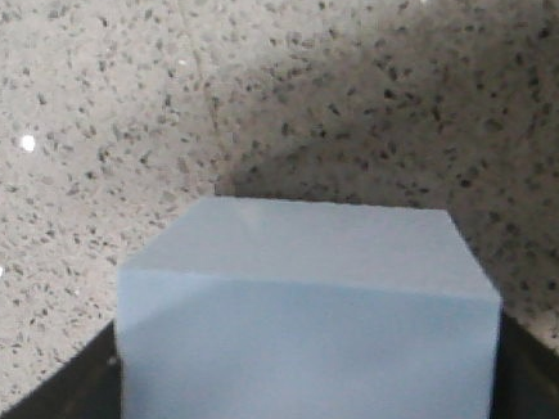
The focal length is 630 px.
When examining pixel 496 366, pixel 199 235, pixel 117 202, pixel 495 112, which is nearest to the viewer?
pixel 496 366

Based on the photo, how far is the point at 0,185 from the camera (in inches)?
6.85

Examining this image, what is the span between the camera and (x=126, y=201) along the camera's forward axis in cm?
16.8

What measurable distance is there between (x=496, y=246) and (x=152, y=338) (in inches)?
3.43

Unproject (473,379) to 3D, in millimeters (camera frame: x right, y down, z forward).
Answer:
(29, 26, 97)

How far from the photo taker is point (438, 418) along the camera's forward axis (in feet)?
0.323

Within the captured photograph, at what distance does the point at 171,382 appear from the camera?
0.104 meters

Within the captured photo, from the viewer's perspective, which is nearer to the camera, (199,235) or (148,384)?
(148,384)

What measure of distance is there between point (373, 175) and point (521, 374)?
0.241ft

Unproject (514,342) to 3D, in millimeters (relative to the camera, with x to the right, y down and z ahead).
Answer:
(35, 20, 95)

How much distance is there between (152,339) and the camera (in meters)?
0.104

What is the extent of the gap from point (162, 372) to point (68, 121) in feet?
0.286

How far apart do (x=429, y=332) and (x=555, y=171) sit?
0.069 metres

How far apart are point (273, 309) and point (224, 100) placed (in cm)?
7.2

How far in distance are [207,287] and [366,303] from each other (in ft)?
0.083

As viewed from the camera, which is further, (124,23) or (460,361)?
(124,23)

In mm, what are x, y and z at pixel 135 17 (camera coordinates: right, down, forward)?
(-36, -48, 157)

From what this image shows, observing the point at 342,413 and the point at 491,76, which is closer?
the point at 342,413

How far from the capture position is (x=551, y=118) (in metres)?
0.143

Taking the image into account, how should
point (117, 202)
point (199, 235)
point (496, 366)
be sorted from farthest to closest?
1. point (117, 202)
2. point (199, 235)
3. point (496, 366)

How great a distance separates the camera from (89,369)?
93mm

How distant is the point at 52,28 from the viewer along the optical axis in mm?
162

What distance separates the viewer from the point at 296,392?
0.330 feet
